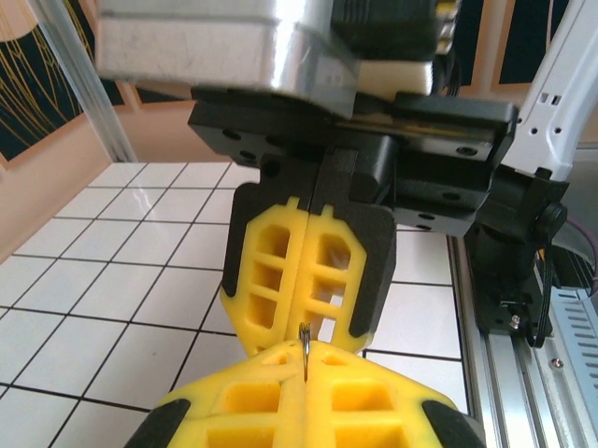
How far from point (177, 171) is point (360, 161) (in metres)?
0.713

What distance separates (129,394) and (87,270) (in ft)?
0.806

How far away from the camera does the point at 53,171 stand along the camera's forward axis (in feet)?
2.397

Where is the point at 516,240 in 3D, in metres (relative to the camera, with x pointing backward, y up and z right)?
(-0.385, -0.015, 0.230)

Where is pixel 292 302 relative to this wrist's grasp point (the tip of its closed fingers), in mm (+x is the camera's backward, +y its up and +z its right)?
(-23, 10, -3)

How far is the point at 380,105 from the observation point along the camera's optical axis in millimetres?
116

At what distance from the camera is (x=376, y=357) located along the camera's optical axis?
15.43 inches

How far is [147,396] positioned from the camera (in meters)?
0.394

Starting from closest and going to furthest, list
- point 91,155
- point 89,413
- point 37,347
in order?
point 89,413 → point 37,347 → point 91,155

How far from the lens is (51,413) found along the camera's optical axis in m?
0.393

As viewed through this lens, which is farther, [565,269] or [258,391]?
[565,269]

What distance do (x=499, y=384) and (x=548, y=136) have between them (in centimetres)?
23.8

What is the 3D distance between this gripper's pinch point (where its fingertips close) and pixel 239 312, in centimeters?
3.6

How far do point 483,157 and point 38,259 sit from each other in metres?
0.692

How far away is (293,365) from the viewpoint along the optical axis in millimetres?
77

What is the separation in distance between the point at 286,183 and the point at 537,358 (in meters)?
0.377

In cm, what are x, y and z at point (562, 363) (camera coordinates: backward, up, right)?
(-35.6, -13.4, 25.9)

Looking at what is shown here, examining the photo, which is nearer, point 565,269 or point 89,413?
point 89,413

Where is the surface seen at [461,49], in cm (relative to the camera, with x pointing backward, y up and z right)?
(-59.5, 28.8, 26.6)

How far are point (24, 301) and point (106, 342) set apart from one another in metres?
0.179

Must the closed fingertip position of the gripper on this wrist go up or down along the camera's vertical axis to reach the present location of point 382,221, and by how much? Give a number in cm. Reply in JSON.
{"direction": "up", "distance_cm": 3.5}

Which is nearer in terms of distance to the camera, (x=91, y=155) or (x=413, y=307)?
(x=413, y=307)

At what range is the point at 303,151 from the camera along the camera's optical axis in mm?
123

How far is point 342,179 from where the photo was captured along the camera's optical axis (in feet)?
0.368

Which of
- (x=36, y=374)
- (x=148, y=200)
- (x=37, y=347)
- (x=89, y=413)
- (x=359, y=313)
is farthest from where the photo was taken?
(x=148, y=200)

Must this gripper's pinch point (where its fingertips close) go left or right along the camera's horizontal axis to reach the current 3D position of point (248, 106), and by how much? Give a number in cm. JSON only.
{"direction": "left", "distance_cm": 1.8}

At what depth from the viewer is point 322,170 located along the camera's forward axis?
0.114 m
